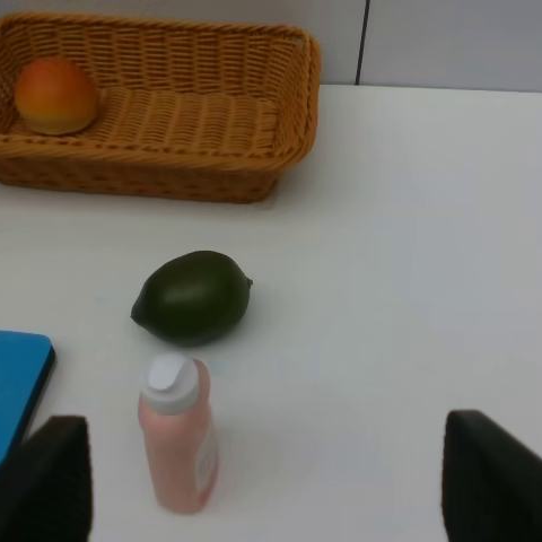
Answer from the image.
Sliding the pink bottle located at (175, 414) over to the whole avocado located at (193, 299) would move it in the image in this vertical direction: up.
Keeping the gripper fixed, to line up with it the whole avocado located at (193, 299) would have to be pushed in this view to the right.
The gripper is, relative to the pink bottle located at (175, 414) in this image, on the right.
